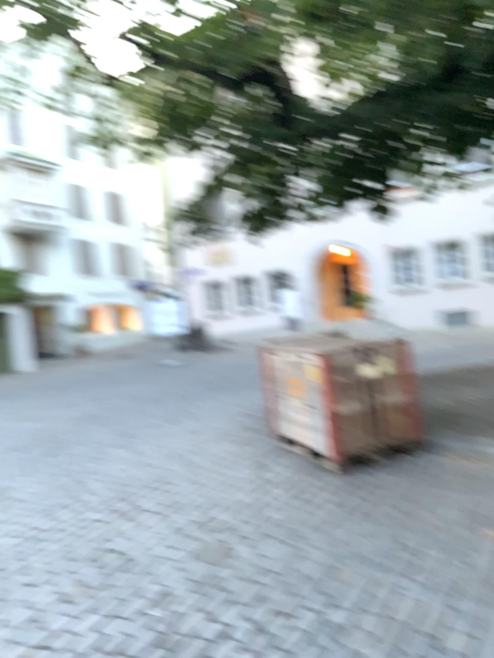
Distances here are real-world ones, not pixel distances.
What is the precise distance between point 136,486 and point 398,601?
2.48 m

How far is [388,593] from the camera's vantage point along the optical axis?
2.52 metres

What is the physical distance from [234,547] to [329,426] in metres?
1.57

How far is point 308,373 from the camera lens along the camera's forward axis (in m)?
4.61

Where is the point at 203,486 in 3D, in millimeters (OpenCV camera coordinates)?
(-329, 1268, 4277)

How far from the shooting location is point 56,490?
14.4 feet

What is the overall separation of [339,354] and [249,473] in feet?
4.01

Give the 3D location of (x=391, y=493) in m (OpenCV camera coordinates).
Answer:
(1.00, 1.18, 3.81)

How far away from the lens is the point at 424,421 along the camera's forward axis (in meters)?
4.44

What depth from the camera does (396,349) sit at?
445cm

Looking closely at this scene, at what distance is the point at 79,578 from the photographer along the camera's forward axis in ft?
9.92

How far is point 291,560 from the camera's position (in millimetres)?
2951

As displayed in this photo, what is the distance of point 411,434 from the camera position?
4.37m

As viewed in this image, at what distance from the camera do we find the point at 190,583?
283cm

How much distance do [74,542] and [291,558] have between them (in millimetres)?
1426

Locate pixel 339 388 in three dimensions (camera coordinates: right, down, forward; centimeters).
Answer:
(79, 56, 468)

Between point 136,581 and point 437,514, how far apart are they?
183 cm
